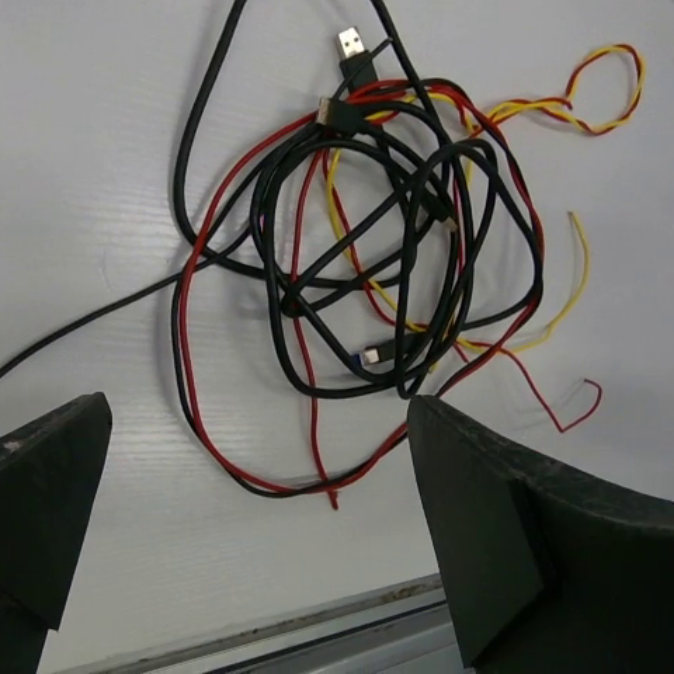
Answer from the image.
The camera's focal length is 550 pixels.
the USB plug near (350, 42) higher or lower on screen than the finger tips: higher
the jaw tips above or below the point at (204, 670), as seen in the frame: above
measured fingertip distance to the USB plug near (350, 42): 22.7 centimetres
